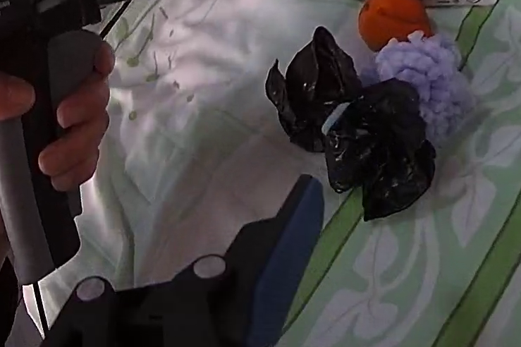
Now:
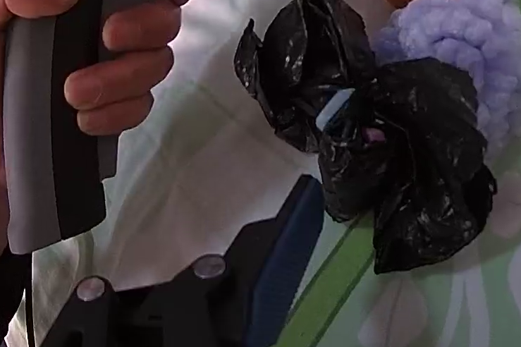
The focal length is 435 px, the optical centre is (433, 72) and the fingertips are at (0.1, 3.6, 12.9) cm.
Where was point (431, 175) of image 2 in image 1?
[399, 155]
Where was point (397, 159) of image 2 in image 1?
[377, 147]
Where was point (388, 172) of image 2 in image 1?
[371, 155]
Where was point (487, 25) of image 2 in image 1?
[430, 60]
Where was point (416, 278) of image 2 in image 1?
[391, 223]
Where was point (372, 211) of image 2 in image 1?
[361, 186]
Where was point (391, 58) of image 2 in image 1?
[371, 82]
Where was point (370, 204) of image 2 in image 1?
[359, 182]
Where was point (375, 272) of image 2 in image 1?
[364, 221]
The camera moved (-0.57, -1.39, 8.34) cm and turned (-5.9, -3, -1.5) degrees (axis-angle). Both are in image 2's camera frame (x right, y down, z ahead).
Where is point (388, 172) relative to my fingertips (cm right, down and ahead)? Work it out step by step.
Same point in image 1: (371, 155)
Lens distortion: small
Corrected for the turn = (371, 155) rotated by (5.9, 3, 1.5) degrees = (393, 108)
Shift in y = 108 - 172 = -64 px
Pixels from centre = 108 - 72 = 36 px
Depth = (focal length · move down - pixels from centre · move ahead) / shift = (435 · (-1.39) - 36 · 8.34) / (-64) = (-604.65 - 300.24) / (-64) = -904.89 / (-64) = 14.1 cm
Right of the camera = (x - centre x) · depth / focal length = (388 - 433) · 14.1 / 435 = -1.5 cm
Down from the camera = (y - centre y) · depth / focal length = (172 - 72) · 14.1 / 435 = 3.2 cm
From the fingertips = (right, down, depth) - fingertips = (-1.5, 3.2, 14.1) - (0.1, 3.6, 12.9) = (-1.6, -0.4, 1.2) cm
Between the fingers? maybe
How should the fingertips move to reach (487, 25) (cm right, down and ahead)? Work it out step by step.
Same point in image 1: (430, 60)
Lens distortion: small
Corrected for the turn = (430, 60) rotated by (5.9, 3, 1.5) degrees = (454, 15)
Shift in x = 454 - 487 = -33 px
Pixels from centre = 454 - 433 = 21 px
Depth = (focal length · move right - pixels from centre · move ahead) / shift = (435 · (-0.57) - 21 · 8.34) / (-33) = (-247.95 - 175.14) / (-33) = -423.09 / (-33) = 12.8 cm
Right of the camera = (x - centre x) · depth / focal length = (487 - 433) · 12.8 / 435 = 1.6 cm
Down from the camera = (y - centre y) · depth / focal length = (25 - 72) · 12.8 / 435 = -1.4 cm
From the fingertips = (right, down, depth) - fingertips = (1.6, -1.4, 12.8) - (0.1, 3.6, 12.9) = (1.5, -5.0, -0.1) cm
Between the fingers? no
